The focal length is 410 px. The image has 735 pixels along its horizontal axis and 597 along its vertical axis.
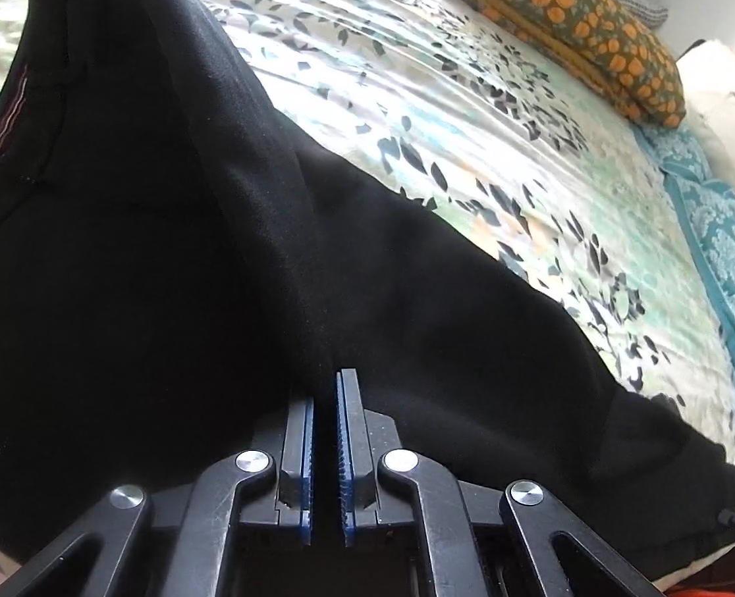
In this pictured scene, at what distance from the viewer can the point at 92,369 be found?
11.0 centimetres

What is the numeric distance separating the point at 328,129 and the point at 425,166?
0.297 ft

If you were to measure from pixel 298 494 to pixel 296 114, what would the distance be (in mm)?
296

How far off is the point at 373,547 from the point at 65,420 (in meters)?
0.103

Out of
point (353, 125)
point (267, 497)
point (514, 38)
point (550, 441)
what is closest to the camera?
point (267, 497)

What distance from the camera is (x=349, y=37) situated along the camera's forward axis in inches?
15.74

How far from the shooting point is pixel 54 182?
0.397 ft

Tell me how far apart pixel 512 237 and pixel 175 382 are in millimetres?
318

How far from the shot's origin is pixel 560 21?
30.33 inches

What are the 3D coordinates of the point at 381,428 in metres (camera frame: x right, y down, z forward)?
(0.004, 0.029, 0.089)

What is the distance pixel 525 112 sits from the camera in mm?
576

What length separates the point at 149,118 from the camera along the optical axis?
0.135m

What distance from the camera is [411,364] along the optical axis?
156 millimetres

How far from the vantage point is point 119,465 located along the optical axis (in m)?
0.105

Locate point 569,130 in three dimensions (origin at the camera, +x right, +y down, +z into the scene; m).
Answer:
(0.400, -0.314, 0.671)

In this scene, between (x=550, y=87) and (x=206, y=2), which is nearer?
(x=206, y=2)

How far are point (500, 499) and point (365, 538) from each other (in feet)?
0.087

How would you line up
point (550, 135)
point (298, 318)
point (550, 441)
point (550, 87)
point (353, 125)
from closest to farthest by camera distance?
point (298, 318) → point (550, 441) → point (353, 125) → point (550, 135) → point (550, 87)

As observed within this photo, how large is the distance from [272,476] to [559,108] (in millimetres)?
878

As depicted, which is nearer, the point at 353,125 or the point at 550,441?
the point at 550,441

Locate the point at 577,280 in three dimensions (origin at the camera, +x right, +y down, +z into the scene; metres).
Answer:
(0.221, -0.016, 0.388)

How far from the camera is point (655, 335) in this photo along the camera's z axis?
43.9 centimetres

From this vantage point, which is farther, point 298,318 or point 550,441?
point 550,441
